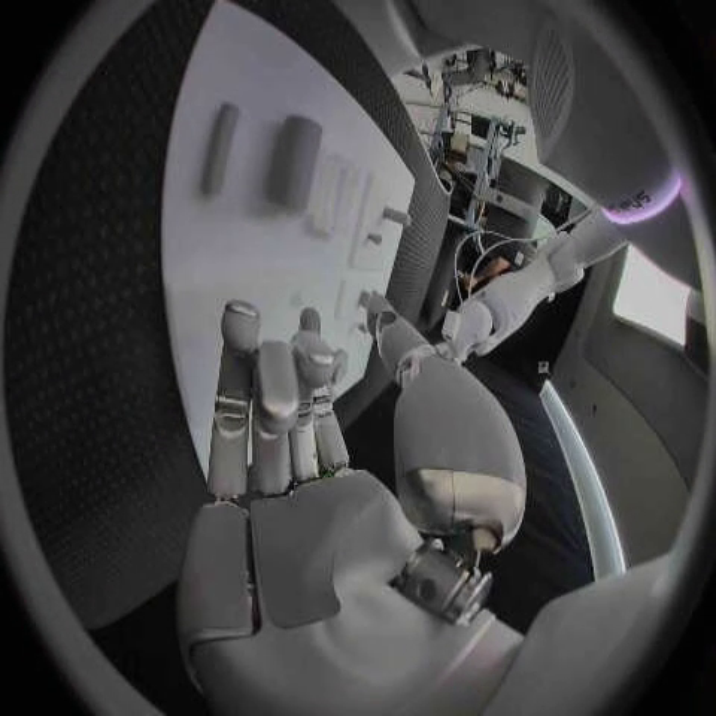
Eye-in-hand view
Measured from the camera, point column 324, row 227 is 20.5 centimeters away.
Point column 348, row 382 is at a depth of 42.9 centimeters.
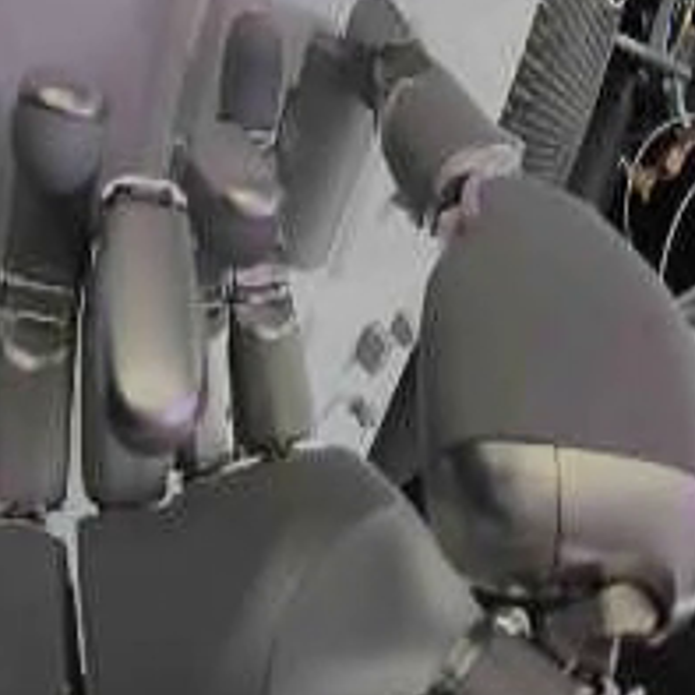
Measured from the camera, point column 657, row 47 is 95.3 centimeters away.
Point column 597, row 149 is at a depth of 122.3 centimeters.
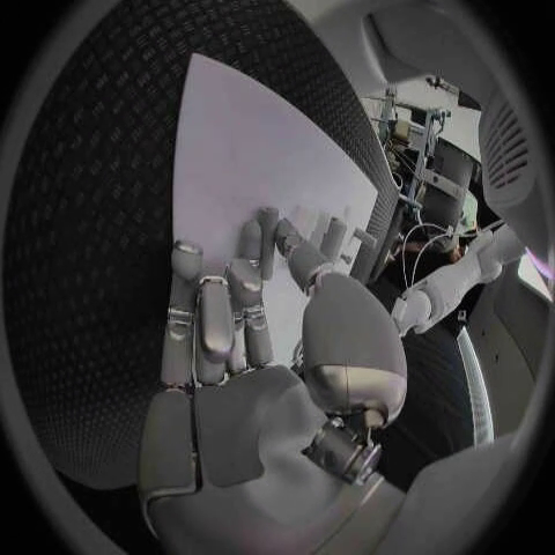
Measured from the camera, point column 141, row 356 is 10.0 centimeters away.
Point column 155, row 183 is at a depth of 6.8 centimeters.
